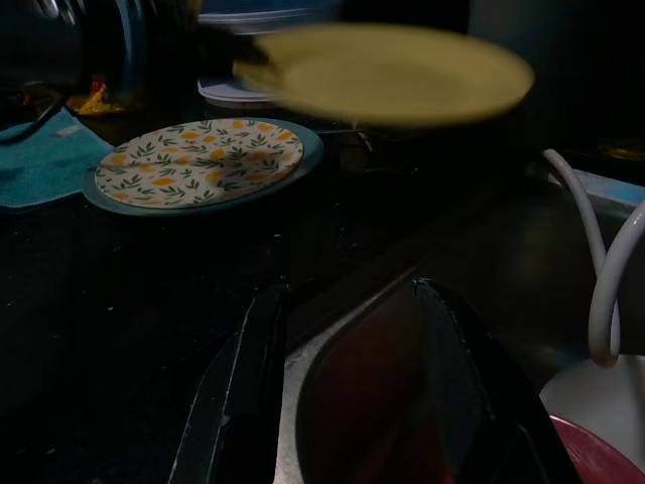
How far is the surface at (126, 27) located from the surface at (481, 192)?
288 mm or so.
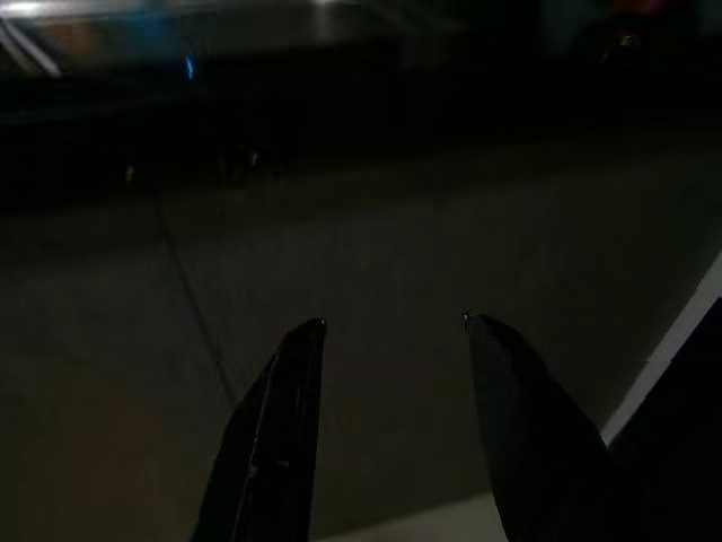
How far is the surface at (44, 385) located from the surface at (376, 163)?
319 mm or so.
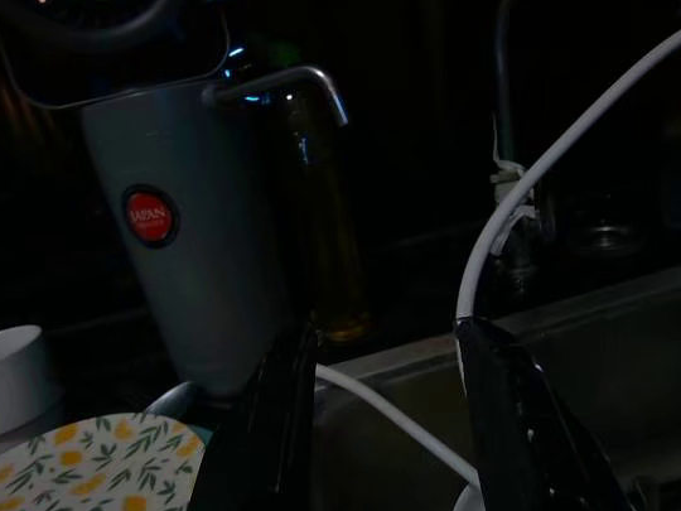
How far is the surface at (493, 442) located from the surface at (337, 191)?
359 mm or so.
